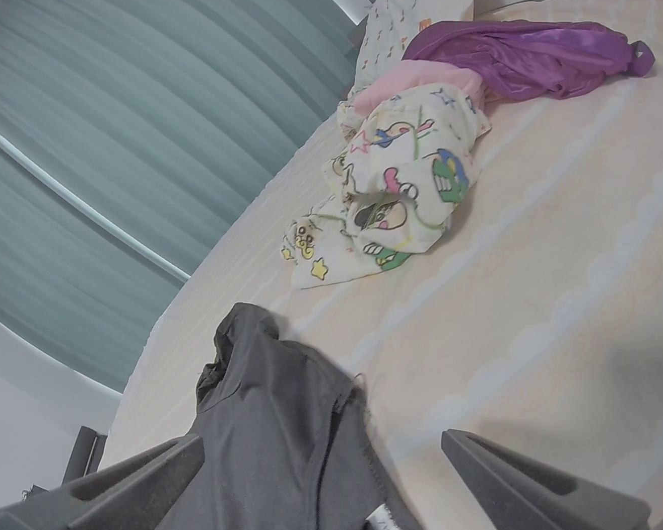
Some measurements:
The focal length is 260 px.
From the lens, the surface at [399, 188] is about 18.0 centimeters away.
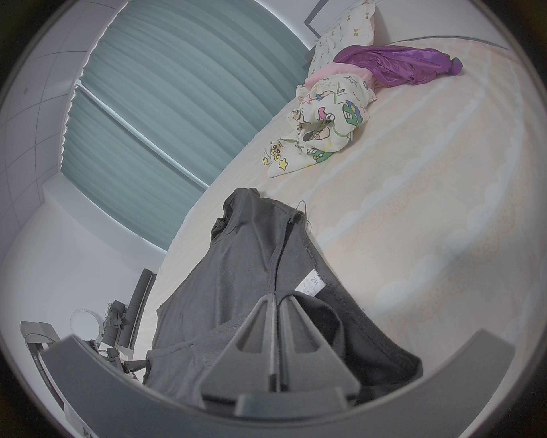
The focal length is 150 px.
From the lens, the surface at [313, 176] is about 21.3 centimeters away.
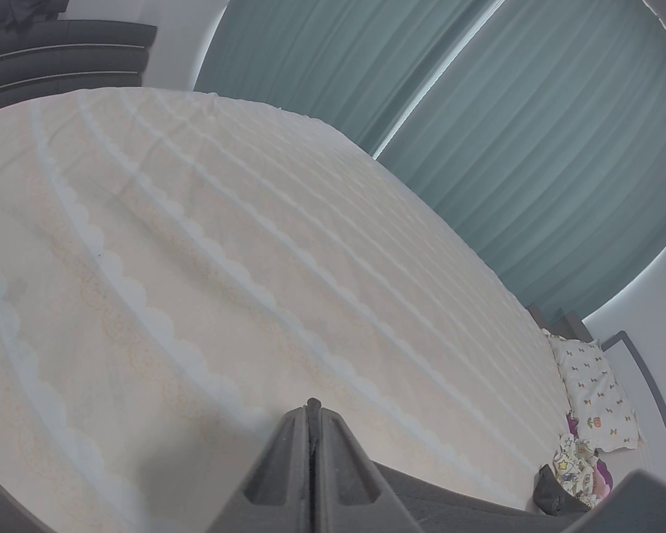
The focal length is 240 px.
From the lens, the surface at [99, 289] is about 10.4 centimeters away.
